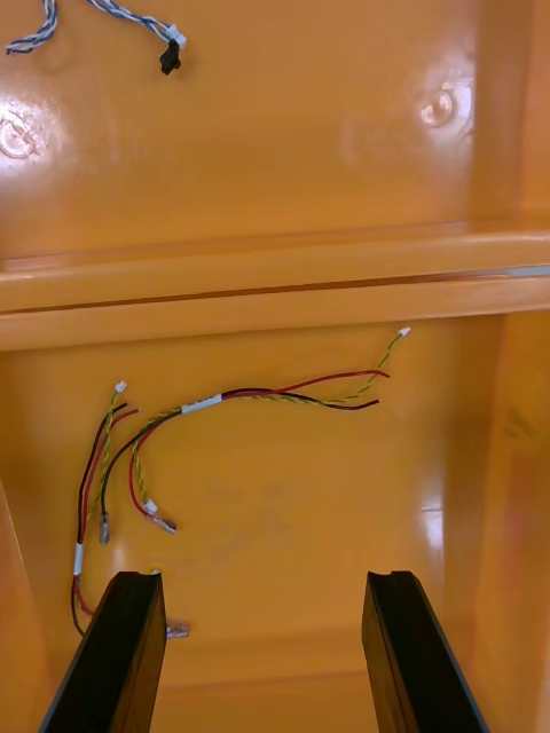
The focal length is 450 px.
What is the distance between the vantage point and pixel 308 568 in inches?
11.73

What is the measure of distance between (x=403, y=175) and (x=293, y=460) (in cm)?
17.1

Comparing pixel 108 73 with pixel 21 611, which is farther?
pixel 21 611

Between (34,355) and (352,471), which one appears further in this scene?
(352,471)

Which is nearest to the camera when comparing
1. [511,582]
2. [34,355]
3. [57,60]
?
[57,60]

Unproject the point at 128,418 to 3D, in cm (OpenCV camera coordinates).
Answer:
(-7.9, 3.0, 26.2)

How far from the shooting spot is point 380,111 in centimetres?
22.3

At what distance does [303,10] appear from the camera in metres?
0.21

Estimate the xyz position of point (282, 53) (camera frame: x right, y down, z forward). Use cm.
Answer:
(0.8, -14.9, 21.3)

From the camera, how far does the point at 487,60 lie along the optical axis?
0.720 ft

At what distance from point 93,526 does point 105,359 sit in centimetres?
10.9

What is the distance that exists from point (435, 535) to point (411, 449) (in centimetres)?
6.7

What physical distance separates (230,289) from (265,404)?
9.9cm

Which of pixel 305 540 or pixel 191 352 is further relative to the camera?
pixel 305 540

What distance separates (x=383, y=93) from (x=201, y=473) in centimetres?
22.8

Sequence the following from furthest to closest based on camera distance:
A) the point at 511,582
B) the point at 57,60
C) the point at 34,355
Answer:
the point at 511,582 > the point at 34,355 > the point at 57,60

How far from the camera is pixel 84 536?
281 millimetres

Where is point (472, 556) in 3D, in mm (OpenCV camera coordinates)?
(140, 128, 303)

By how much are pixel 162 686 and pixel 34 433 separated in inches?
8.19

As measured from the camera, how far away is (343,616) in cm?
31.1

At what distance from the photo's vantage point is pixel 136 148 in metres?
0.22

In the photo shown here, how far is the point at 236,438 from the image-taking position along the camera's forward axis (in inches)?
10.58

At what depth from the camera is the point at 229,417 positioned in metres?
0.27
